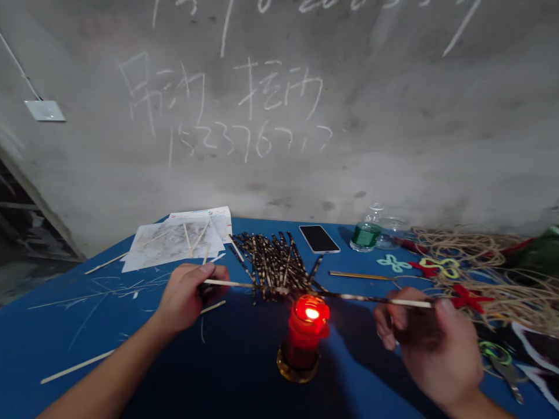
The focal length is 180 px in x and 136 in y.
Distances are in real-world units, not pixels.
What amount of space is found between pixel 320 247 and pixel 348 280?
0.435 ft

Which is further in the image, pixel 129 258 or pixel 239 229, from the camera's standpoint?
pixel 239 229

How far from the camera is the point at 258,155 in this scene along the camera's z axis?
0.594 metres

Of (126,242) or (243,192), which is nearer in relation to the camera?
(126,242)

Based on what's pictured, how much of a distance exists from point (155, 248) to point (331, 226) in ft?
1.795

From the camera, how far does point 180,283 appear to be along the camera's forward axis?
18.9 cm

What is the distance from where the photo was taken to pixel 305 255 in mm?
480

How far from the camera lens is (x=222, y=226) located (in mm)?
629

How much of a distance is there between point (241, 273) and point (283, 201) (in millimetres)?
376

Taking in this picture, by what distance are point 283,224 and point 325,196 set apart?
201 millimetres

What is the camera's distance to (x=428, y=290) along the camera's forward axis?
1.297ft

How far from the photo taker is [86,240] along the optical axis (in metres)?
0.925

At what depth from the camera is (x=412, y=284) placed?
41.0 centimetres

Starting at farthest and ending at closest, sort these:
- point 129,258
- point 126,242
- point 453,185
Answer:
point 453,185, point 126,242, point 129,258

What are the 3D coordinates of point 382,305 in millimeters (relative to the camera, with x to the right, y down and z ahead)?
(108, 135, 198)

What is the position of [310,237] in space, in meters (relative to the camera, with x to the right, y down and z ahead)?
(0.093, 0.115, 0.565)

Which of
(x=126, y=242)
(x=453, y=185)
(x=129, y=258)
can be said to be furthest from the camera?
(x=453, y=185)

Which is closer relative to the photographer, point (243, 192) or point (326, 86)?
point (326, 86)

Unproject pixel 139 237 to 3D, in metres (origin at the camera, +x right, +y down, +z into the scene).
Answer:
(-0.420, 0.111, 0.526)

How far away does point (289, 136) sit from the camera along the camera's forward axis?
555 mm

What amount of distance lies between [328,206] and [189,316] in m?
0.590

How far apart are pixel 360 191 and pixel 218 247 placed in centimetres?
51.5

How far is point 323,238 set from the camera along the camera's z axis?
56.3 centimetres
